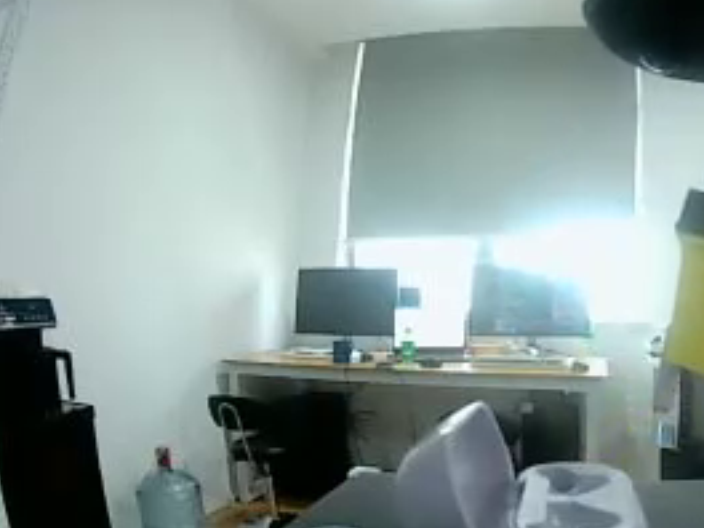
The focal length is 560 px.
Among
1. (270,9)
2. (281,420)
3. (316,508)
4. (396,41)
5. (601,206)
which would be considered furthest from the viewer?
(396,41)

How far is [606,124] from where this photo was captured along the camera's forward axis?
8.465 feet

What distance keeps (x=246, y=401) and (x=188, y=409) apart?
370mm

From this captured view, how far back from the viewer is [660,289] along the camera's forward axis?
2.379 m

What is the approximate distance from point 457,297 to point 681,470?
1.471 m

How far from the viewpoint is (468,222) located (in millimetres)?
2790

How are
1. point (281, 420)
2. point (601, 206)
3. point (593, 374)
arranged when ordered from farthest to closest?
point (601, 206)
point (281, 420)
point (593, 374)

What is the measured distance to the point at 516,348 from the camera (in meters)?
2.229

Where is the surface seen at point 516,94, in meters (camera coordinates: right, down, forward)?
(0.808, -0.907, 2.790)

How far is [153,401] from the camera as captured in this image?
2.147 metres

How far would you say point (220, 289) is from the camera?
8.443ft

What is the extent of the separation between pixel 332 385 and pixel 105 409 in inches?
41.37

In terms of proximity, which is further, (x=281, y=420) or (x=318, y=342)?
(x=318, y=342)

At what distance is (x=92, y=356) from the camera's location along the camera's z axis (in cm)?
190.7

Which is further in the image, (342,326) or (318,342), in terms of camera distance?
(318,342)

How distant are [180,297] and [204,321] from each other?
0.186 meters

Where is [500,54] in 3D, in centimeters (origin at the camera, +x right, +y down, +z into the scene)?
(72.8, -115.7, 286.2)

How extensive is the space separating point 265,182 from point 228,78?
0.579 m

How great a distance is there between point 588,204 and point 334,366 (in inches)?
56.69

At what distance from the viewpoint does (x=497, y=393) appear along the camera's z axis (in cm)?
210.7

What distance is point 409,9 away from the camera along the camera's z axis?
2.814 m

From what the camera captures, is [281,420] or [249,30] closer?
[281,420]

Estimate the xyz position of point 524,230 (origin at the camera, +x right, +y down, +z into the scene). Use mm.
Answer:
(839, -169, 2671)
